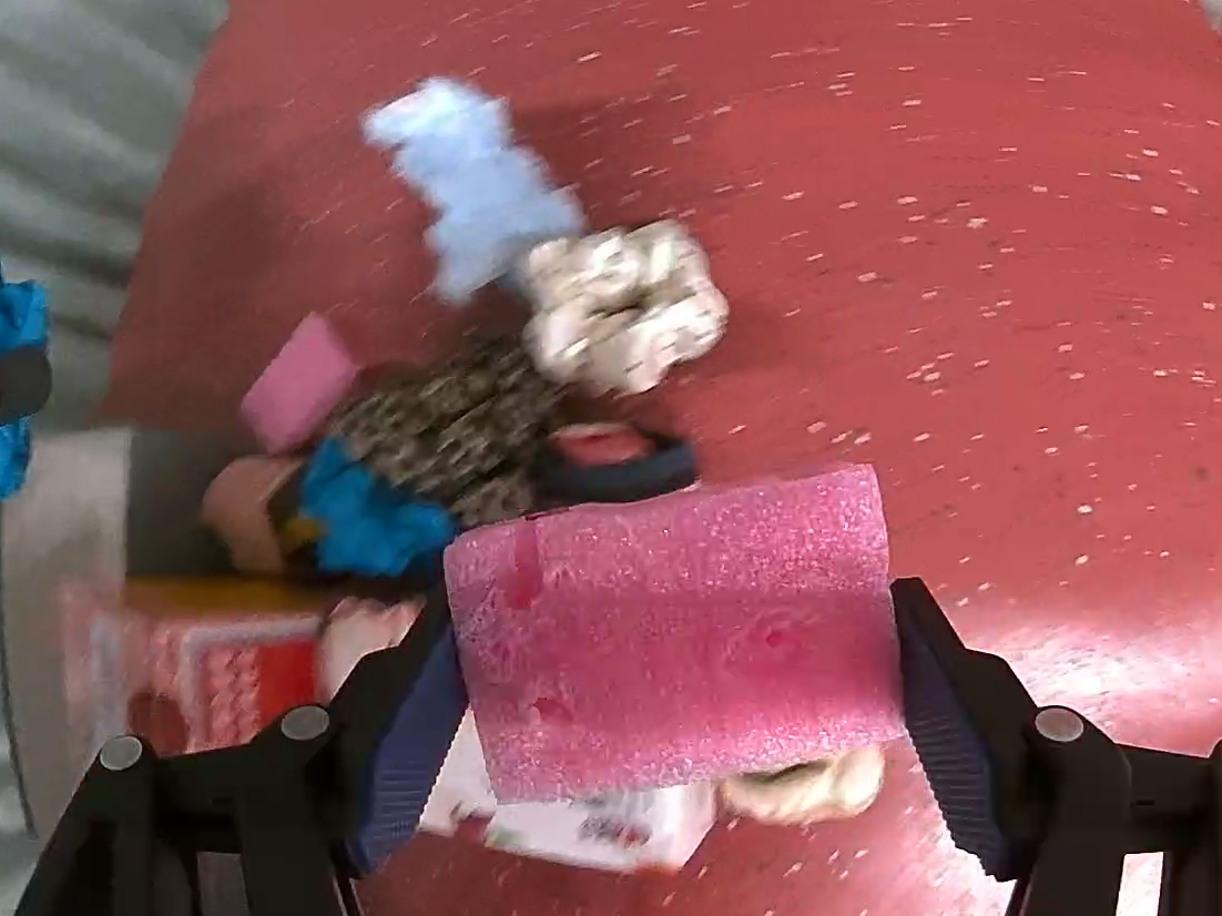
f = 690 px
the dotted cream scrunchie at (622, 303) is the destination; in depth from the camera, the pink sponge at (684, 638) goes farther
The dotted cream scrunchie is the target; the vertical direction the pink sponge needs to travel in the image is up.
